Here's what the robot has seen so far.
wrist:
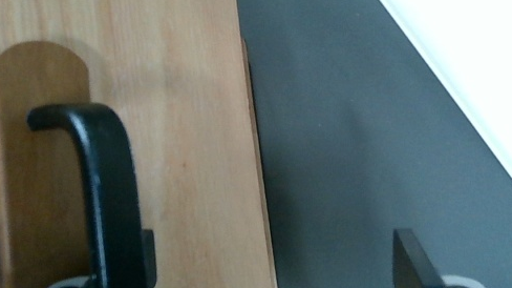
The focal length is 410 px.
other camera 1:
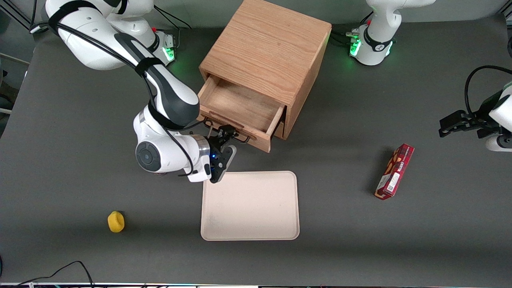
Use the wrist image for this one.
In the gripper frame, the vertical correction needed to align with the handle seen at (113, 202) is 30 mm up.
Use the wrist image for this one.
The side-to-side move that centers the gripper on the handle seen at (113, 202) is 40 mm left.
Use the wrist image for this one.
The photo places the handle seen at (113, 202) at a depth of 110 mm.
